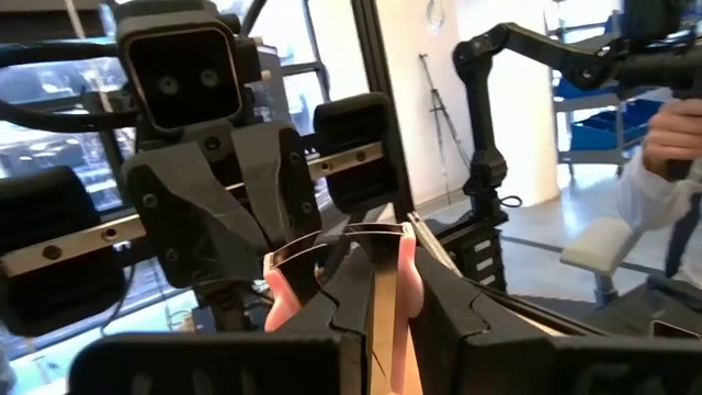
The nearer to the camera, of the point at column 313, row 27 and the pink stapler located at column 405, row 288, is the pink stapler located at column 405, row 288.
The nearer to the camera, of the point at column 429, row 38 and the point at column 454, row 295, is the point at column 454, row 295.
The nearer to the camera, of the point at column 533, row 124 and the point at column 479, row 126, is the point at column 479, row 126.
